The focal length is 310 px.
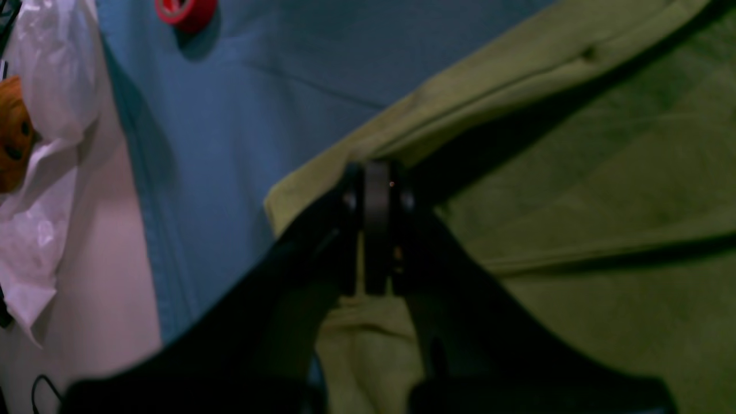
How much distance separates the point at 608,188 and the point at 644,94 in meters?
0.041

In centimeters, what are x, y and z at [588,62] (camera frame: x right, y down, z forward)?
(8.6, -5.9, 12.4)

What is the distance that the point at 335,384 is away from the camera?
0.178 m

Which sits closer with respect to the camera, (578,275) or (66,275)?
(578,275)

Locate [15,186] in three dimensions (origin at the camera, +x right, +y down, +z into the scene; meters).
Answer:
(-0.315, -0.021, 0.268)

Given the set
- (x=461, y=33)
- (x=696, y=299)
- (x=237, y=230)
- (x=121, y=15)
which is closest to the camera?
(x=696, y=299)

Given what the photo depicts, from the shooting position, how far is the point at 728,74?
117 mm

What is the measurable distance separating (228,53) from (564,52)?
21.1 centimetres

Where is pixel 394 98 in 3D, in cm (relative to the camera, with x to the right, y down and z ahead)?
(1.1, -6.2, 17.4)

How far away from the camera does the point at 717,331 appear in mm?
118

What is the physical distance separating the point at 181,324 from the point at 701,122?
1.043 ft

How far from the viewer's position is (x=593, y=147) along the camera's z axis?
0.136 m

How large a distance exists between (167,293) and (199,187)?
8.6cm

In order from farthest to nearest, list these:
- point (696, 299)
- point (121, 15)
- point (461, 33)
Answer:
point (121, 15), point (461, 33), point (696, 299)

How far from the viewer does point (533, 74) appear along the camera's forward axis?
5.00 inches

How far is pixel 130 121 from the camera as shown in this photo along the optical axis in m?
0.262

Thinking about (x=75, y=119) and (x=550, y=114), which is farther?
(x=75, y=119)

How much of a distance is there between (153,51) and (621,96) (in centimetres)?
32.1

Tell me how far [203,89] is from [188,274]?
0.138m

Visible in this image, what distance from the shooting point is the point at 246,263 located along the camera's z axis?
214mm

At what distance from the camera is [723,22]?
117 millimetres

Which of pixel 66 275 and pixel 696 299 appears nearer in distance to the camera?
pixel 696 299

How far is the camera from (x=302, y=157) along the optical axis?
0.197m
